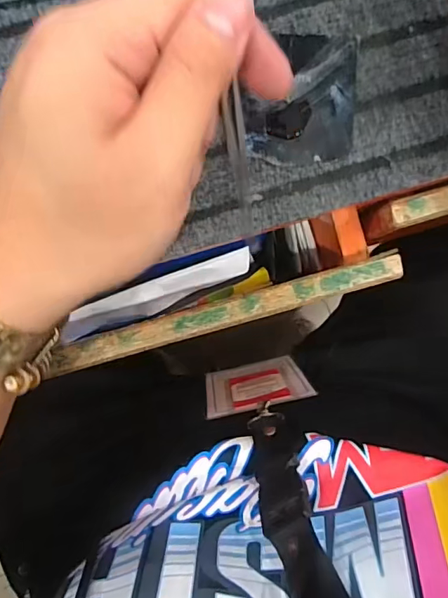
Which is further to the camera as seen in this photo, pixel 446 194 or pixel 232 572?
pixel 446 194

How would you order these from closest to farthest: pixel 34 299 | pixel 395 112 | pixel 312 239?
pixel 34 299 < pixel 395 112 < pixel 312 239

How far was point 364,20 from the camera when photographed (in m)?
0.32

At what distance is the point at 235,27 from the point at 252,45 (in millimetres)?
22

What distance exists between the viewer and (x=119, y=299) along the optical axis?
378 mm

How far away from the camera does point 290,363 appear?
0.51 metres

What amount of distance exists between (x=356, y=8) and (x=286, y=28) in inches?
1.77

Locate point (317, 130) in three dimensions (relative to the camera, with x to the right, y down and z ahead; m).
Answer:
(0.058, -0.105, 0.319)

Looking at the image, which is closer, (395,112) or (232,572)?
(232,572)

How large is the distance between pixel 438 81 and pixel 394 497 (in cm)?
26.5

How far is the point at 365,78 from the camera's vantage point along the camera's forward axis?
321 millimetres

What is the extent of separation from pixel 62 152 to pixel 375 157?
226 mm

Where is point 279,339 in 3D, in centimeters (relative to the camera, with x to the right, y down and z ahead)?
(10.6, 8.0, 95.8)

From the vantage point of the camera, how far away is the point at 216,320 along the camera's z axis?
323 millimetres

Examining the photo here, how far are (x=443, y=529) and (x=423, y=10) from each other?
31.5cm

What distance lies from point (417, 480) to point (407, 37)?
28.1 centimetres

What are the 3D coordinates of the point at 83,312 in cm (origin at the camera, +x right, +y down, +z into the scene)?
(-10.8, 1.1, 37.8)

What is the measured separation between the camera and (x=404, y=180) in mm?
321

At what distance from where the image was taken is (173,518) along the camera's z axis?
1.010 feet

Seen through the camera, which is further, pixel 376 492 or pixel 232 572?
pixel 376 492

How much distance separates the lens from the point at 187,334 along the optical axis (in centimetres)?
32.3

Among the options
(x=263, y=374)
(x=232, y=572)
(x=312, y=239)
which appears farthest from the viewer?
(x=263, y=374)

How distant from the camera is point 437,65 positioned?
0.32 m
